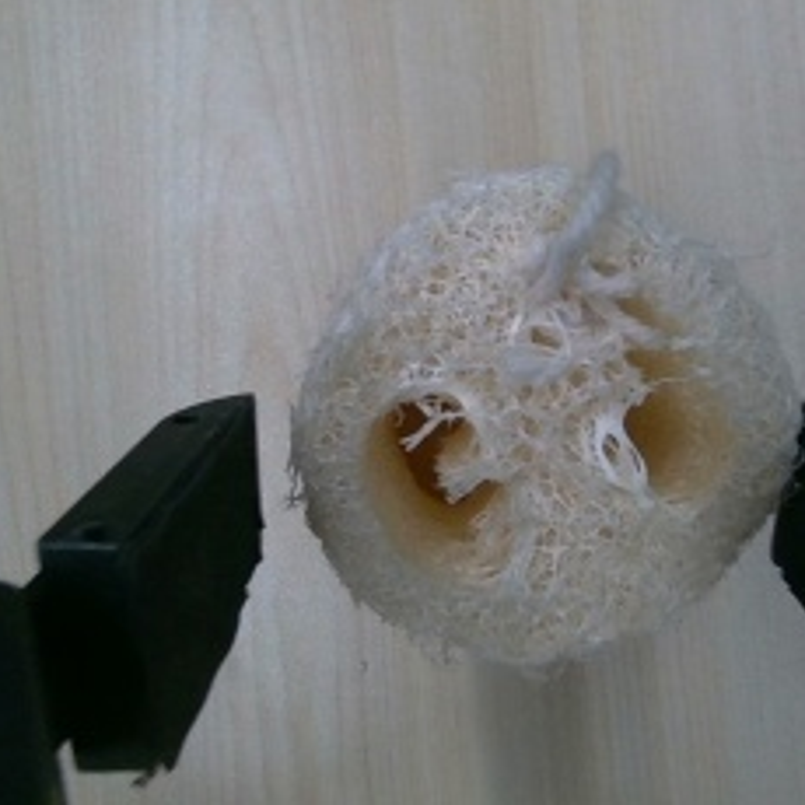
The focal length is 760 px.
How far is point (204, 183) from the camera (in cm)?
17.4
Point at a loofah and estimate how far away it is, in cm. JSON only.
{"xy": [544, 425], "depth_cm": 7.5}
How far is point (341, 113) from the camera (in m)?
0.17
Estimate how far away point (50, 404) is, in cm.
17.7
